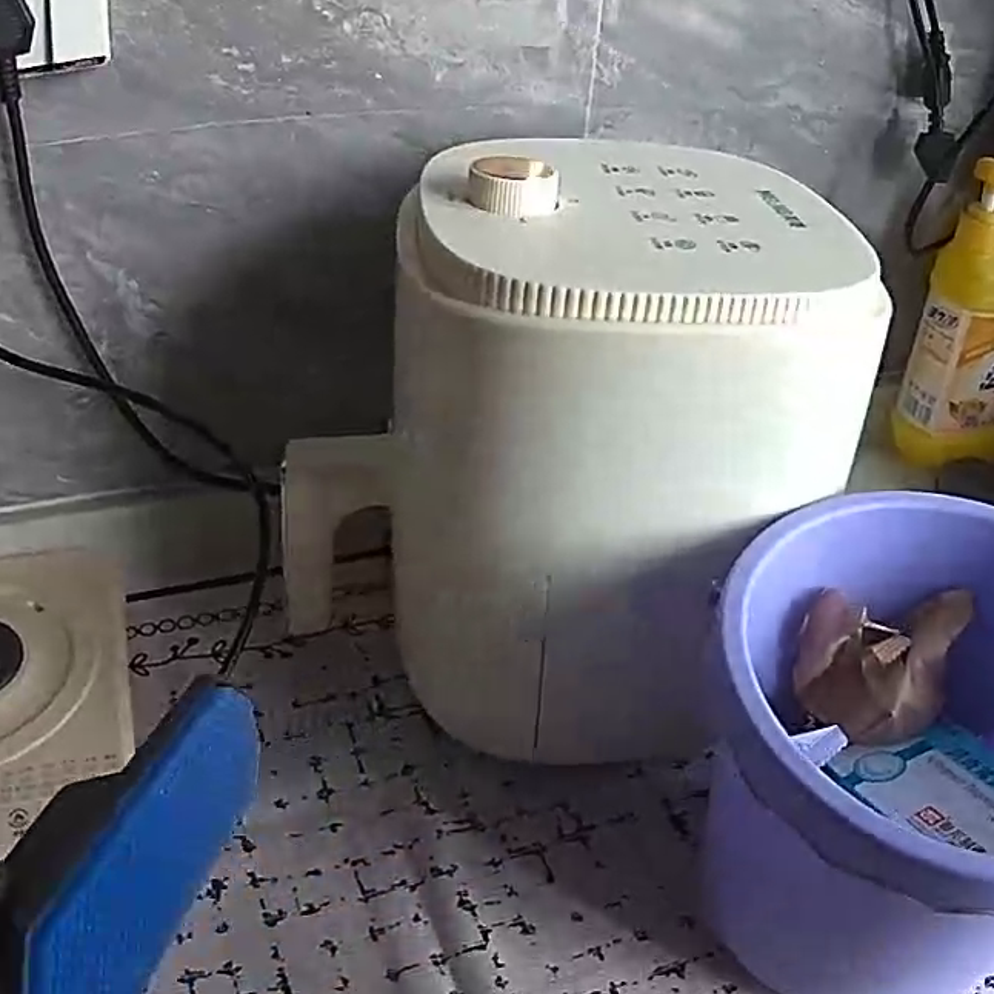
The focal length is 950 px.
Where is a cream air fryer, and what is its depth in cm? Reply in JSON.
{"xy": [640, 343], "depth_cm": 32.2}
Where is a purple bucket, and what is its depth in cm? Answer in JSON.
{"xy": [862, 920], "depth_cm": 28.1}
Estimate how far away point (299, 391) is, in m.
0.524
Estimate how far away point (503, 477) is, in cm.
35.0
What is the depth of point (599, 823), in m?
0.423
